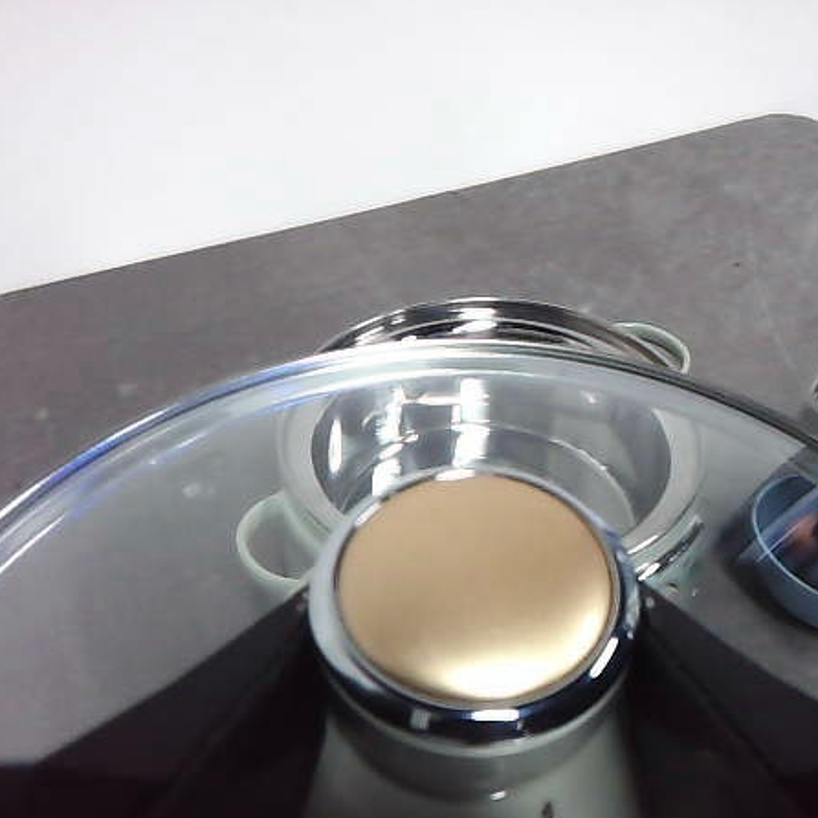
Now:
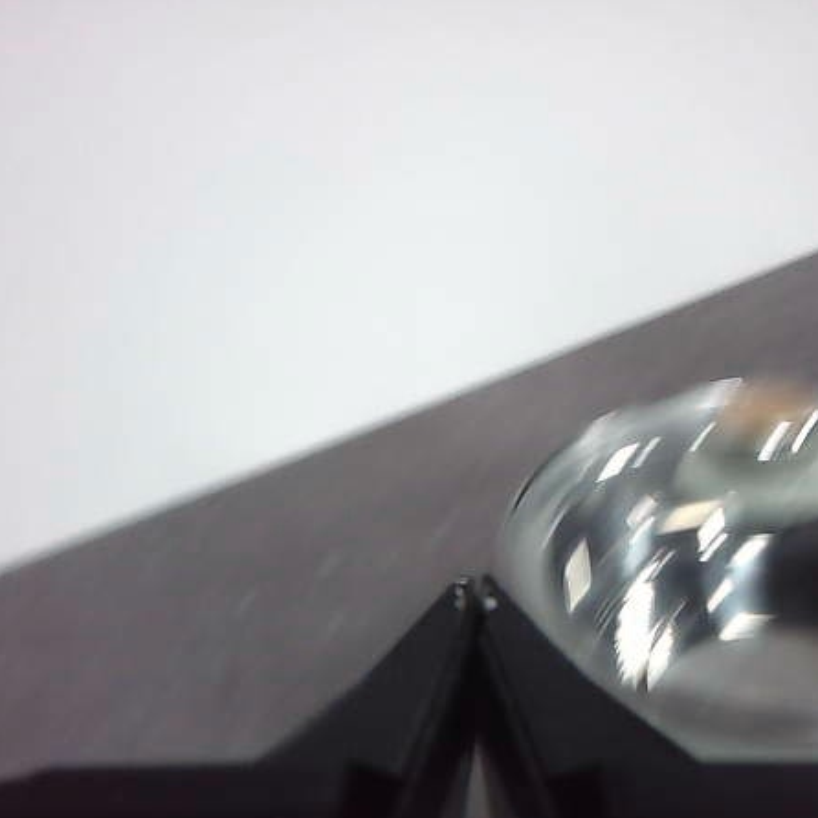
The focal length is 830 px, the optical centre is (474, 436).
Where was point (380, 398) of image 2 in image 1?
[201, 223]
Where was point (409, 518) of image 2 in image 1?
[215, 352]
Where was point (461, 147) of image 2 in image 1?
out of view
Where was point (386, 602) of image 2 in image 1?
hidden
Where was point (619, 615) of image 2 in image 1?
[374, 470]
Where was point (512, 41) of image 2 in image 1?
out of view
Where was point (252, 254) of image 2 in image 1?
[69, 52]
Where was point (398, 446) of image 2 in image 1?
[215, 276]
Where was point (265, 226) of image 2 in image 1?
[84, 25]
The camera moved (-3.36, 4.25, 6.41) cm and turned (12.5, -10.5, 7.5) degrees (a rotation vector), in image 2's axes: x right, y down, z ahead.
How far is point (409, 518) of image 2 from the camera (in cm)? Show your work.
Match in image 1: (215, 352)
Lens distortion: small
Without the rotation = (215, 352) rotated by (-12.5, 10.5, -7.5) degrees = (377, 557)
Disparity in y = 557 - 518 = 39 px
Pixels from centre = 557 - 436 = 121 px
Depth = (focal length * move down - pixels from centre * move ahead) / disparity = (830 * 4.25 - 121 * 6.41) / 39 = (3527.5 - 775.61) / 39 = 2751.89 / 39 = 70.6 cm
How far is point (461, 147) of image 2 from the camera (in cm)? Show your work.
Match in image 1: out of view, so can't triangulate
Estimated depth: about 76.9 cm
